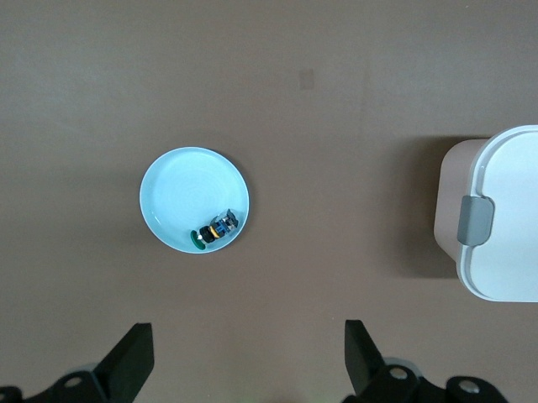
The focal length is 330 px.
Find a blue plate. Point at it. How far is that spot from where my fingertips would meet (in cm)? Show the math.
Where the fingertips would meet: pixel (251, 328), depth ≈ 16.4 cm
Blue plate: pixel (191, 184), depth ≈ 55.7 cm
Forward = object depth - fingertip depth = 55.7 - 16.4 = 39.3 cm
Right of the fingertips ≈ -12.7 cm
Down from the fingertips ≈ -9.8 cm
Straight-line distance = sqrt(forward^2 + right^2 + down^2) = sqrt(39.3^2 + (-12.7)^2 + (-9.8)^2) = 42.4 cm
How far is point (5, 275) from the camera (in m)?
0.60
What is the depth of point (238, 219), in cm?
56.2
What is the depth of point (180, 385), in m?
0.66
